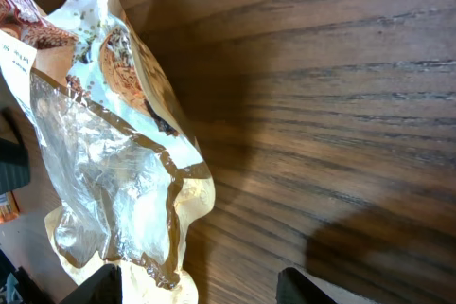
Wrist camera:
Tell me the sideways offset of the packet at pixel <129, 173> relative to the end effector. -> left: 1.2 in
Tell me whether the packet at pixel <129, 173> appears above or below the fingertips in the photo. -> above
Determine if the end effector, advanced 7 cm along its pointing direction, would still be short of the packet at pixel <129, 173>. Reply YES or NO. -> NO
